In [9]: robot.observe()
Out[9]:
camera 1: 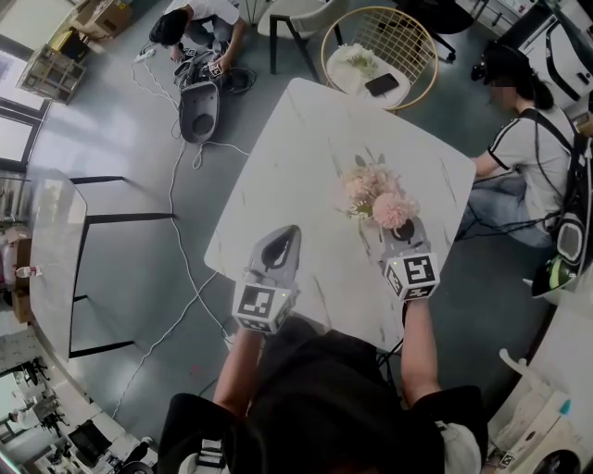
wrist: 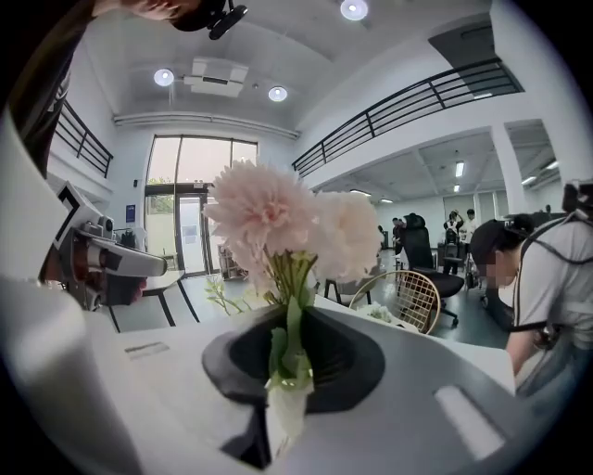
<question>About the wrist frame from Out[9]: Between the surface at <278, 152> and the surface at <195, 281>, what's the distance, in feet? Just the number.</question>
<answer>16.9</answer>
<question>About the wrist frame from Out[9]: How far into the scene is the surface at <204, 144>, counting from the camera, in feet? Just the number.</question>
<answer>12.1</answer>
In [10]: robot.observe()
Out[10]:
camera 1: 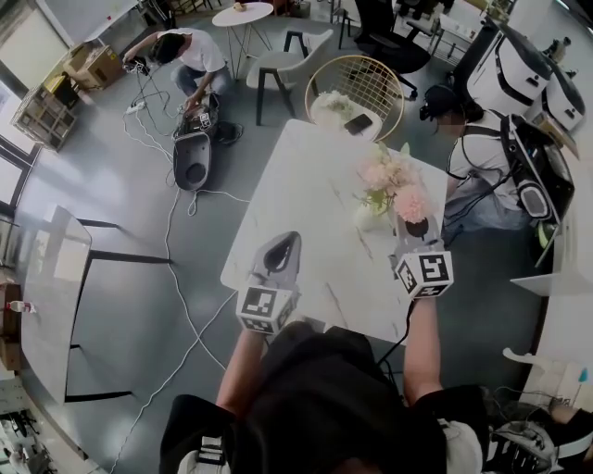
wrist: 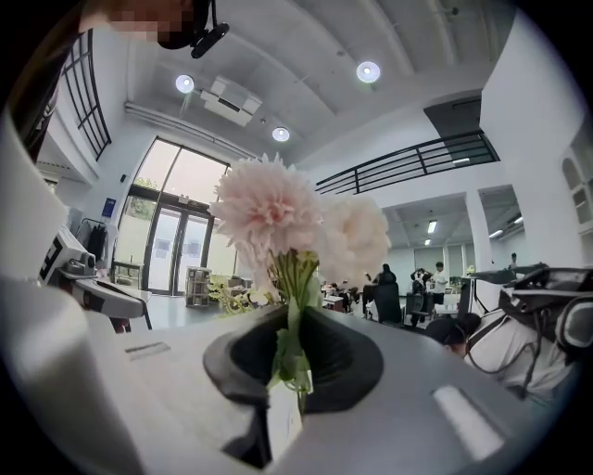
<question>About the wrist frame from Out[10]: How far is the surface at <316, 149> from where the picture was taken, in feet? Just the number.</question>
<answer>14.8</answer>
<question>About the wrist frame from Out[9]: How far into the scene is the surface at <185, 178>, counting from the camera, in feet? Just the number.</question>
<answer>11.3</answer>
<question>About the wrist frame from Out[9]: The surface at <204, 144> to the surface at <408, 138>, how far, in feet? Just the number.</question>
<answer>18.3</answer>
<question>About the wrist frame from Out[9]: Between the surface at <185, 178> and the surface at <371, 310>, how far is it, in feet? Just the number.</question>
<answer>17.2</answer>
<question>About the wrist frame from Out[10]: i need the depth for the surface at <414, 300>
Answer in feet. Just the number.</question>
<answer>9.6</answer>
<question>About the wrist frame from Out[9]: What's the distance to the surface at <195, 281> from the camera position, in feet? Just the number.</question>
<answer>10.6</answer>
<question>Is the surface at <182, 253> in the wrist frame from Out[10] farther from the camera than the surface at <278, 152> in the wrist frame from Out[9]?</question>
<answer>No.</answer>
